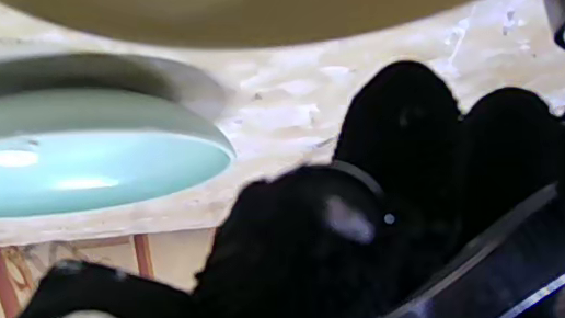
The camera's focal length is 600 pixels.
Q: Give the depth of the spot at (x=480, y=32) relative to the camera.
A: 17.8 centimetres
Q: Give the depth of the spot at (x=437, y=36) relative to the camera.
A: 17.6 centimetres
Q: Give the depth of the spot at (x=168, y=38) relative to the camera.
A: 10.2 centimetres
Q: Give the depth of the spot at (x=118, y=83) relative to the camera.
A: 16.9 centimetres
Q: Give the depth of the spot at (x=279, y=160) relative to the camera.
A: 30.8 centimetres
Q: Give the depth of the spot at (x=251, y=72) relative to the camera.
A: 18.0 centimetres
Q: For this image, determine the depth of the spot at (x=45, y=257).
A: 43.4 centimetres
